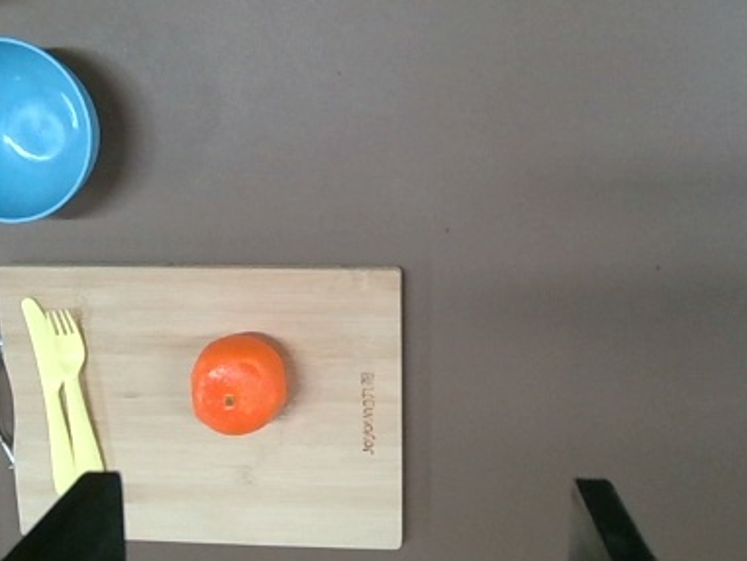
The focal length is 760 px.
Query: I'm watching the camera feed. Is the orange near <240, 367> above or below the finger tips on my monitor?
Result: above
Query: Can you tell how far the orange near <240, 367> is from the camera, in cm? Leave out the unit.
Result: 56.4
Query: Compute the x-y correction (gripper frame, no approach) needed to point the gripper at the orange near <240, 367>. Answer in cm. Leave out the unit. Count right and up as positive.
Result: [-10.6, -7.2]
